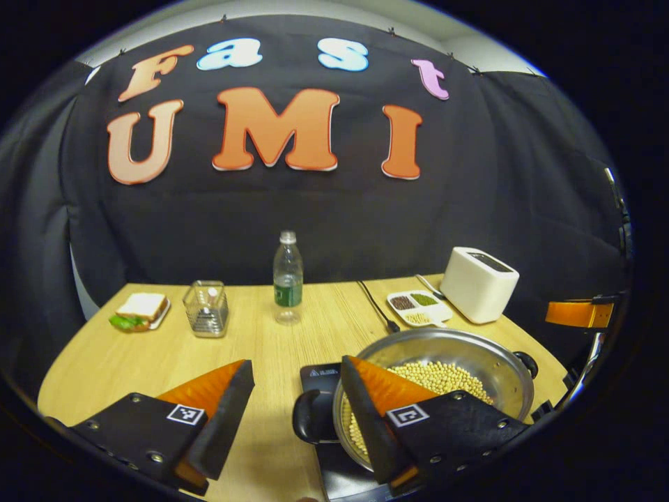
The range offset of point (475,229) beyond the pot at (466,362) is fifty-four centimetres.
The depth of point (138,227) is fifty-three centimetres.
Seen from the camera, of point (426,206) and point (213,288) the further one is point (426,206).
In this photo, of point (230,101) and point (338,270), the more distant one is point (338,270).
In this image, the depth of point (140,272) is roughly fifty-nine centimetres.
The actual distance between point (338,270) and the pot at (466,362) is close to fifty-five centimetres.
